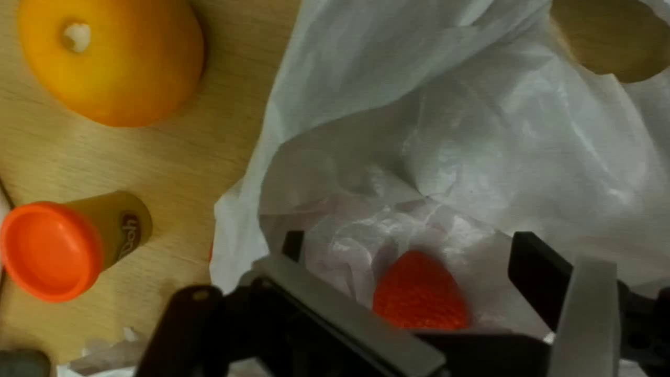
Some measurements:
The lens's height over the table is 0.20 m.
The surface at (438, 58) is 0.06 m above the table.
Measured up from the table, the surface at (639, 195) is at 0.03 m.
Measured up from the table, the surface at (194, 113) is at 0.00 m.
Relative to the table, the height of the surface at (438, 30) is 0.06 m.
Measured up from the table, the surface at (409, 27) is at 0.06 m.
